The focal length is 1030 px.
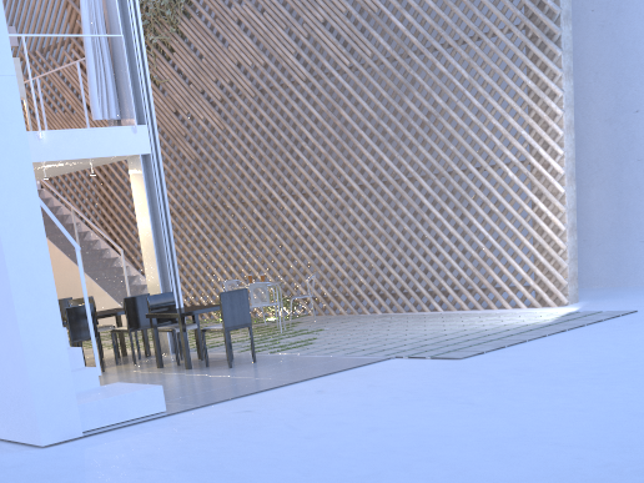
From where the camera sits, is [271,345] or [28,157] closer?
[28,157]

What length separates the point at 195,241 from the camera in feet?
30.4

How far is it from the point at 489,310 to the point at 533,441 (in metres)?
4.03

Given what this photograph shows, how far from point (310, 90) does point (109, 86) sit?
1.87 metres

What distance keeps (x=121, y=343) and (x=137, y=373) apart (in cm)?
104

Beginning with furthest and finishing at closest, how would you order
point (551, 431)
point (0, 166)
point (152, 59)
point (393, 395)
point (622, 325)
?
point (152, 59)
point (622, 325)
point (393, 395)
point (0, 166)
point (551, 431)

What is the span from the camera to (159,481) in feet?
10.8

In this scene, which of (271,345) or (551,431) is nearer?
(551,431)

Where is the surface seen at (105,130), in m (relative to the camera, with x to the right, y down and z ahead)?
(-1.30, -0.62, 6.62)

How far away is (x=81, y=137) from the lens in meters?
6.51

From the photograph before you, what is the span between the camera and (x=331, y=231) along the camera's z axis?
26.8 ft

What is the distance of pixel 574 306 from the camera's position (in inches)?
272

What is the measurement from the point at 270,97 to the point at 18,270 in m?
4.63

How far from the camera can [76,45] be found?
32.5 ft

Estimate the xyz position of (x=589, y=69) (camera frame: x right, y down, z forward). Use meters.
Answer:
(1.83, -1.10, 7.91)

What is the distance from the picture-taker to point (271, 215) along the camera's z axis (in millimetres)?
8567

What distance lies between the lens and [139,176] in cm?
680

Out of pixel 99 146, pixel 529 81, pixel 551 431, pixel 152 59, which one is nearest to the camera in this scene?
pixel 551 431

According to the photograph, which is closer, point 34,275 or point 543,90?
point 34,275

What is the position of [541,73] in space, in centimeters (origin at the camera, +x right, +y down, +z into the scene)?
(132, -95, 696)

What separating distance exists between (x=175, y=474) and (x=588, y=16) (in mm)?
5520

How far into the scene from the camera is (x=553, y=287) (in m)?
6.97

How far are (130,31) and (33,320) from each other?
3065 mm
